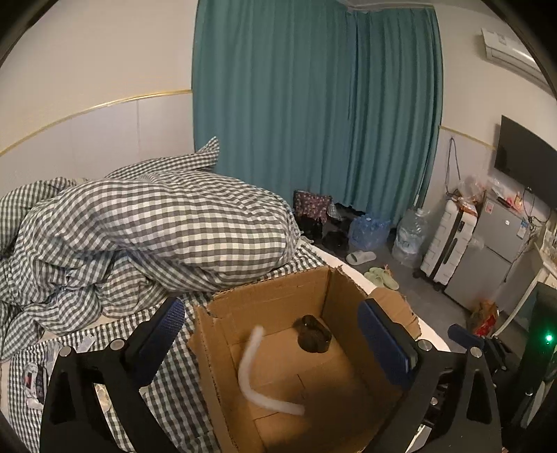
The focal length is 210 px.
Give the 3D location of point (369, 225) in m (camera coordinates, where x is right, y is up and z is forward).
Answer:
(0.809, 0.112, 1.629)

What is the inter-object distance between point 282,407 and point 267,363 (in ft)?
0.322

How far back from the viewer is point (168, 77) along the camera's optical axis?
86.4 cm

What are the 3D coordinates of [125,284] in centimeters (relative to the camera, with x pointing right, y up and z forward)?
(-33.6, -10.5, 40.7)

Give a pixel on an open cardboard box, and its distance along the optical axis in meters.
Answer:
(222, 334), 0.345 meters

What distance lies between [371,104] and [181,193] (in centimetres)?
212.3

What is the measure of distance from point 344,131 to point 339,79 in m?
0.547

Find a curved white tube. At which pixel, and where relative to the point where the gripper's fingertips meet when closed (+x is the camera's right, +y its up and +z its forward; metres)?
(244, 376), offset (-0.046, -0.207, 0.191)

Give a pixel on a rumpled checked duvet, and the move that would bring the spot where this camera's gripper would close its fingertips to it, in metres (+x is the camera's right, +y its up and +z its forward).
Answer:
(157, 226), offset (-0.180, 0.055, 0.179)

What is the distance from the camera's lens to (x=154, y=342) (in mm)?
77

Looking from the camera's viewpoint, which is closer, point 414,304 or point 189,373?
point 189,373

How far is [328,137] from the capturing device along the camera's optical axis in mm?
1847

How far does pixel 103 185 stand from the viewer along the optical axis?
29.3 centimetres

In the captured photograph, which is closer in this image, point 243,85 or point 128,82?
point 128,82

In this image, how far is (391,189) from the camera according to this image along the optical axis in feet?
5.999

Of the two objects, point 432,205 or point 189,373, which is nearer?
point 189,373

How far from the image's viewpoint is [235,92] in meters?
1.183

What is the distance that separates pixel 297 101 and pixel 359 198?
1.231 metres

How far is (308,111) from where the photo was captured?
1.597 metres

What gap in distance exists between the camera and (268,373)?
0.337 metres
